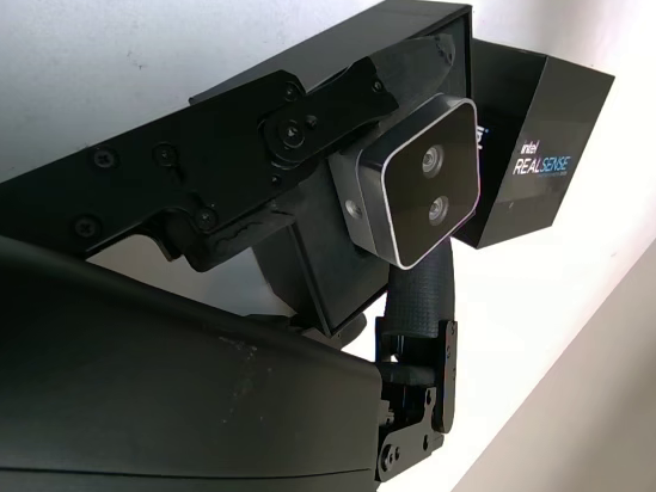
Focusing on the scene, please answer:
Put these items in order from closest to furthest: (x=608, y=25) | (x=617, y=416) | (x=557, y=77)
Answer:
(x=557, y=77) < (x=608, y=25) < (x=617, y=416)

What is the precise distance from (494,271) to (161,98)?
252mm

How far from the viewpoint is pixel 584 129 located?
0.764 ft

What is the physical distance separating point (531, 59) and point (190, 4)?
134 millimetres

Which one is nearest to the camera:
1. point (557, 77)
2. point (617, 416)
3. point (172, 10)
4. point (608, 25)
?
point (172, 10)

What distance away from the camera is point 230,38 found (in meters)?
0.14

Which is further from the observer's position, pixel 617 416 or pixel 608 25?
pixel 617 416

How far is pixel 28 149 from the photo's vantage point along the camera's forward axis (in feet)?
0.38

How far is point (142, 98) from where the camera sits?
12.7 centimetres

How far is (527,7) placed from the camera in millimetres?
223

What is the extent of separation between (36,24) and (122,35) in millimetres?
18

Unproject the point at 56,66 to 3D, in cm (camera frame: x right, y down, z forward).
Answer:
(-6.4, -4.2, 11.2)

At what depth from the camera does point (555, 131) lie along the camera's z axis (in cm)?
21.4

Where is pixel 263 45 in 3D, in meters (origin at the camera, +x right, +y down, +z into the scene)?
(-0.020, -0.061, 0.143)

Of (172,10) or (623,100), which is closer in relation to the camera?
(172,10)

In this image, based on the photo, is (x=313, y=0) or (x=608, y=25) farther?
(x=608, y=25)

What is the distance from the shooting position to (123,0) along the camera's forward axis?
11.5cm

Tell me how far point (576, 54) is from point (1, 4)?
0.29m

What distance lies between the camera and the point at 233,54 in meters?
0.14

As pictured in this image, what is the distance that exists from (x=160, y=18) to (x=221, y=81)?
0.02 m

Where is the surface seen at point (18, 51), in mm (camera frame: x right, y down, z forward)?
(-69, -43, 106)

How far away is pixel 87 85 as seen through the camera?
4.63 inches
